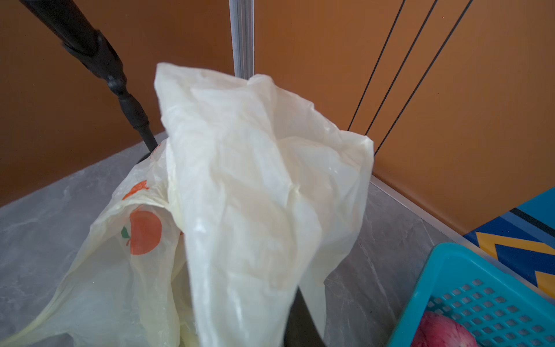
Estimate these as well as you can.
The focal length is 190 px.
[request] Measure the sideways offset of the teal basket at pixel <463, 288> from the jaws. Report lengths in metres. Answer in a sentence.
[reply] The horizontal offset in the image from the tool tip to the teal basket at pixel <463, 288> is 0.228 metres to the right.
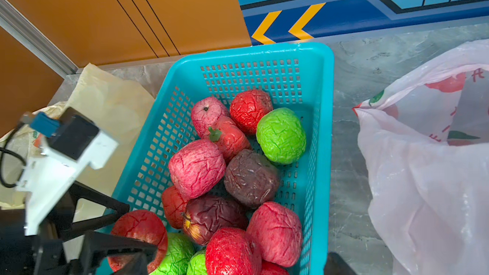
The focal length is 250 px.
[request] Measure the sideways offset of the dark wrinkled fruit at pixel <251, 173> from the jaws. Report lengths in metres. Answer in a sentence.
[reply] The horizontal offset in the image from the tool tip to the dark wrinkled fruit at pixel <251, 173> is 0.018 metres to the right.
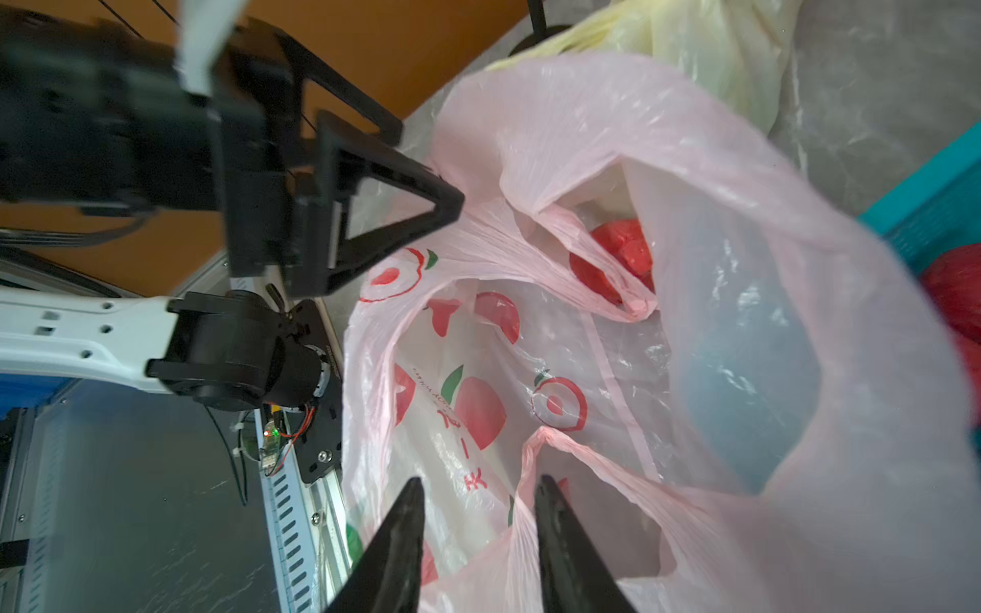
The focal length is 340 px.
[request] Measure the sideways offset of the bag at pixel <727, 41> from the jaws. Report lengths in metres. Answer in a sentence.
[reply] The horizontal offset in the image from the tool tip to the bag at pixel <727, 41> is 0.189 metres to the right.
